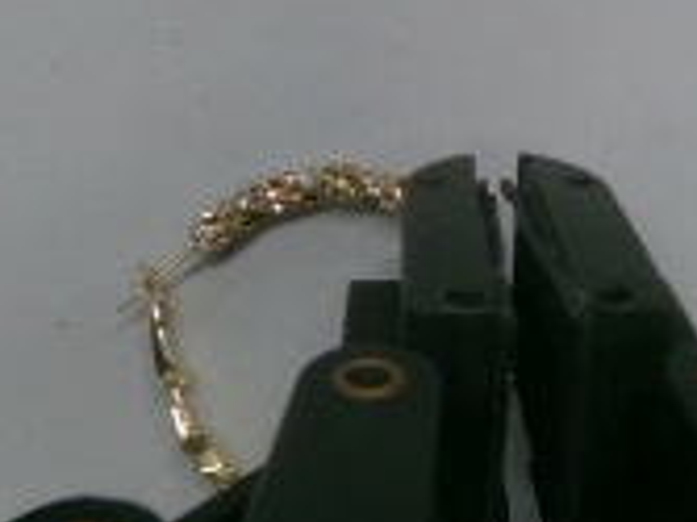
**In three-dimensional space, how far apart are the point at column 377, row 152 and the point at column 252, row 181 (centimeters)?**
About 1.7 centimeters.

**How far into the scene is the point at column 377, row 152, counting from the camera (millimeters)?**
About 122 millimeters.

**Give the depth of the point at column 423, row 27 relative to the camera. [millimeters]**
About 128 millimeters.

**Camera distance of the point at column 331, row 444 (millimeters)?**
About 64 millimeters.

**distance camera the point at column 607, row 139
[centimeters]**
About 12.1 centimeters.

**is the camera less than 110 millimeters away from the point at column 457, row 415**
Yes.

